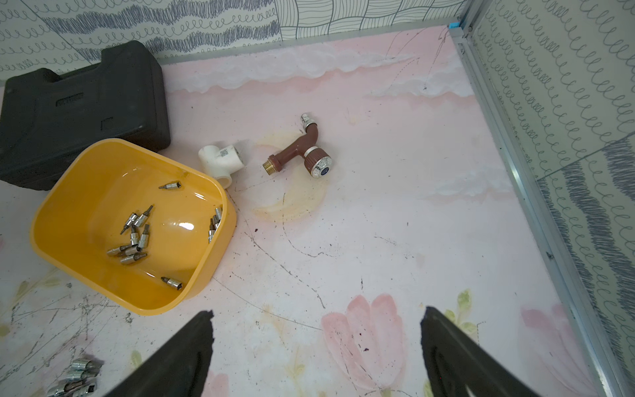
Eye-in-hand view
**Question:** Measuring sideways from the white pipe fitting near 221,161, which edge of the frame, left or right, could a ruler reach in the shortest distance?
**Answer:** Left.

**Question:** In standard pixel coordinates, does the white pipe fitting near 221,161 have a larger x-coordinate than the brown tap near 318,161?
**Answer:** No.

